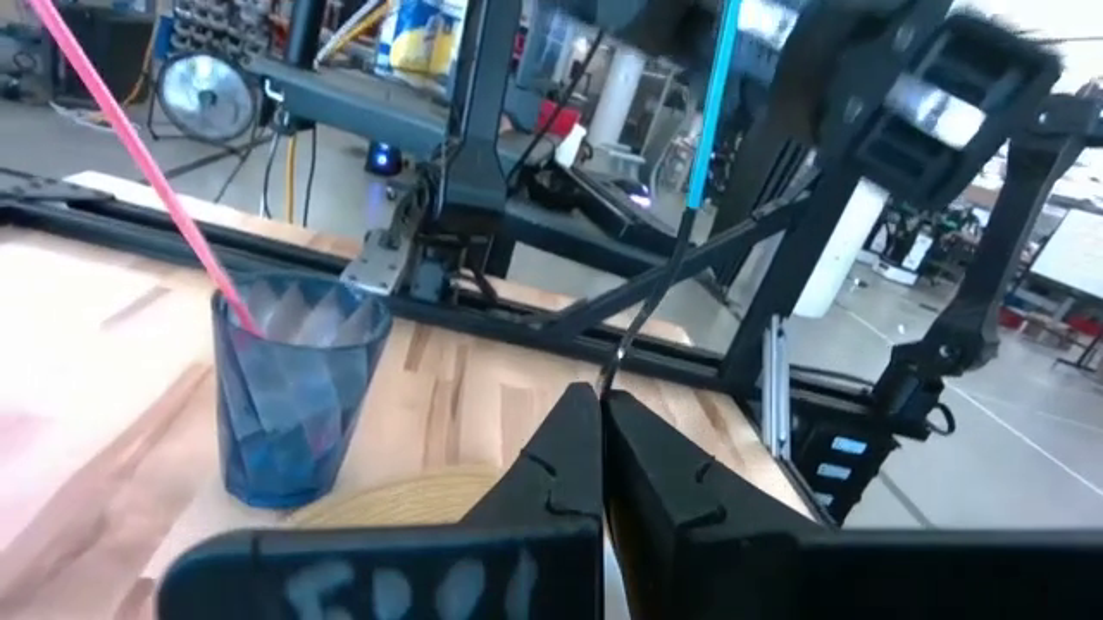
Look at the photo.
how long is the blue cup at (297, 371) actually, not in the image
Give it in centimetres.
13.1 cm

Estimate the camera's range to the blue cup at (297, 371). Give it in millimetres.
267 mm

